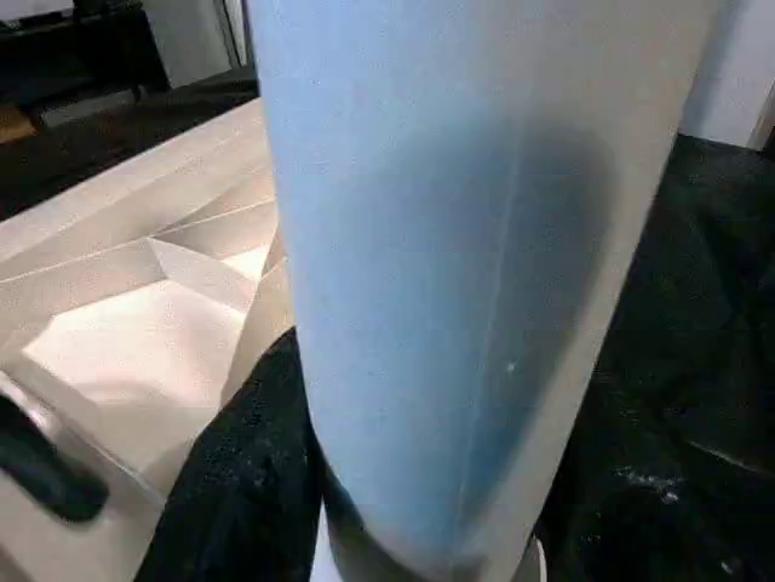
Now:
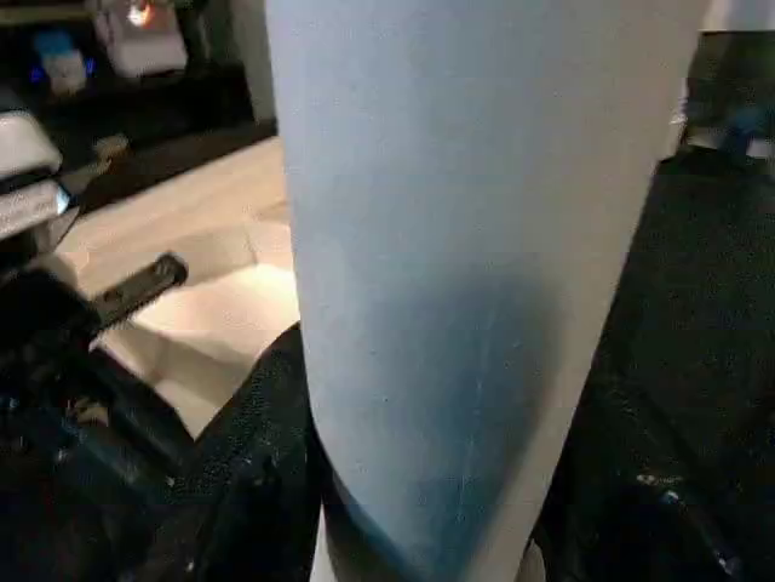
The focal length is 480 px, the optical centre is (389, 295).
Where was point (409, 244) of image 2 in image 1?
out of view
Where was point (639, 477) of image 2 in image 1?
on the gripper
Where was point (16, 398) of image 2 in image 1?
out of view
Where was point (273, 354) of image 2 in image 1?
on the gripper
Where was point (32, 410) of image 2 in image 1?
out of view
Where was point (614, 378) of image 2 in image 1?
on the gripper
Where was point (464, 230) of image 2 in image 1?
out of view
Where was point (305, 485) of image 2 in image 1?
on the gripper
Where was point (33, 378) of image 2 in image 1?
out of view
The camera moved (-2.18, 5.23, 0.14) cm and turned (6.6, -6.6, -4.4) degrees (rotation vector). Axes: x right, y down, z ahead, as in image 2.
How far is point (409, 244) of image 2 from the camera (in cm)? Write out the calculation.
Same point in image 1: out of view, so can't triangulate
Estimated depth ≈ 4.8 cm
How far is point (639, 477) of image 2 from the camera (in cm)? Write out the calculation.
Same point in image 1: it moves with the camera, so can't triangulate
Estimated depth ≈ 5.9 cm
